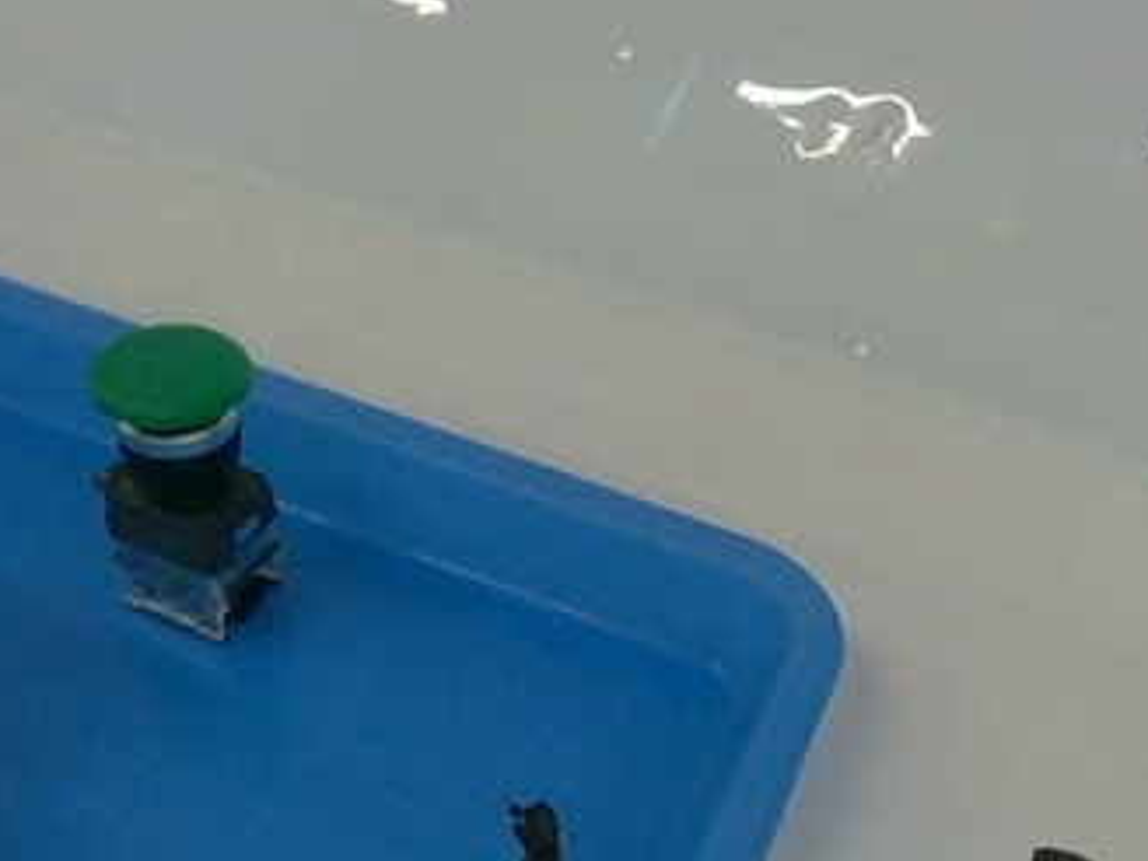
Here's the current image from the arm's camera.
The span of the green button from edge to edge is 3.6 cm.
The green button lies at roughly 32.5 cm from the camera.
